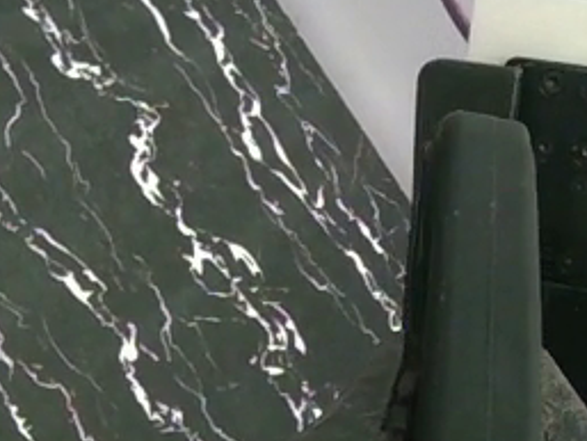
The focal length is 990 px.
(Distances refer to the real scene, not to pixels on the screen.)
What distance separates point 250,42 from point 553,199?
501 millimetres

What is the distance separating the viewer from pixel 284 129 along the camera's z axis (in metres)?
0.689

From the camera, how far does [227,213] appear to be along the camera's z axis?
0.602 metres

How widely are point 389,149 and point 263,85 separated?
137 mm

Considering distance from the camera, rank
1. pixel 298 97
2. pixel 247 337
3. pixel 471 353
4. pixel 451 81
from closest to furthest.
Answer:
pixel 471 353, pixel 451 81, pixel 247 337, pixel 298 97

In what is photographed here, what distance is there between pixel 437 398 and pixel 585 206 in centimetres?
13.8

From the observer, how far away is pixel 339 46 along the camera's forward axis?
2.555 feet

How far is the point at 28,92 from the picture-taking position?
0.528 meters

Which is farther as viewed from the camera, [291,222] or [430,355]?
[291,222]

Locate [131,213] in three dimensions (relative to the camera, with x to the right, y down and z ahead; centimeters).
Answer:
(-8.2, -0.3, 54.2)

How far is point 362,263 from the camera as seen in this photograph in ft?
2.260

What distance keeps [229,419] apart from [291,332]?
0.084m

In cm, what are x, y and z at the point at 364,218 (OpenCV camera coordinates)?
(5.3, -0.2, 72.0)

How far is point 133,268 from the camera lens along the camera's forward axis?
527 millimetres

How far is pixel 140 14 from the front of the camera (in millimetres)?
622

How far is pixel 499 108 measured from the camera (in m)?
0.213

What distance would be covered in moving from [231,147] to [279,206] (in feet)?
0.158

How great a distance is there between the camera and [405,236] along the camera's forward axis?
2.465 feet

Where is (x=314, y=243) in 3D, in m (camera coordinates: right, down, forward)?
(0.016, 0.015, 0.655)

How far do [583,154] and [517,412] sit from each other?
138 mm

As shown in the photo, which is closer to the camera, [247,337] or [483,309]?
[483,309]

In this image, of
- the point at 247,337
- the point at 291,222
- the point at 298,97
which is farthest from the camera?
the point at 298,97

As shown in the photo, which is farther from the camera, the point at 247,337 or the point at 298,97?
the point at 298,97
